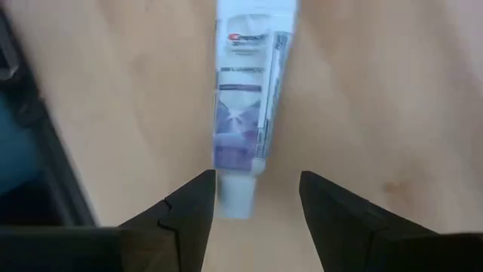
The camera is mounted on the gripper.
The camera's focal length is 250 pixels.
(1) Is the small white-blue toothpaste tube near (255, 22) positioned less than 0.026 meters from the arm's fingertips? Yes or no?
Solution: No.
